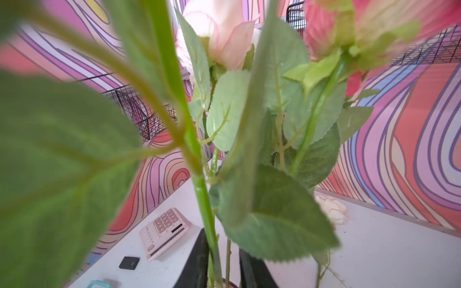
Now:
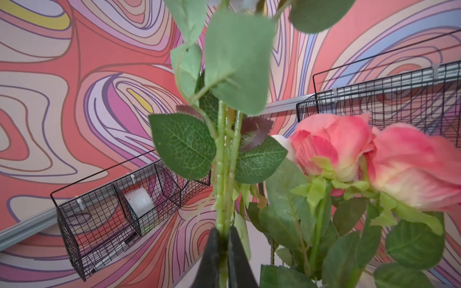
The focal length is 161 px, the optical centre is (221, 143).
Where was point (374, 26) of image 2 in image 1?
out of view
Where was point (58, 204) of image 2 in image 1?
out of view
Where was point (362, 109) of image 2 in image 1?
hidden
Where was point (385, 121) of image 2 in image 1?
hidden
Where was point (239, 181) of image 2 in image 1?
moved
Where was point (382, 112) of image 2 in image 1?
hidden
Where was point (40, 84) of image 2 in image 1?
out of view
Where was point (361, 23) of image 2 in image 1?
out of view
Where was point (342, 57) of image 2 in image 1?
out of view
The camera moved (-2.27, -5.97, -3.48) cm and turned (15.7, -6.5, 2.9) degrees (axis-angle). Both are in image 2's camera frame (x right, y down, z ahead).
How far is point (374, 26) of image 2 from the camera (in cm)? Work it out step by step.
Same point in image 1: out of view, so can't triangulate
Depth by eye ≈ 35.1 cm
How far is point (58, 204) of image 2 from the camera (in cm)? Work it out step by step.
Same point in image 1: out of view, so can't triangulate
Depth by eye ≈ 40.3 cm
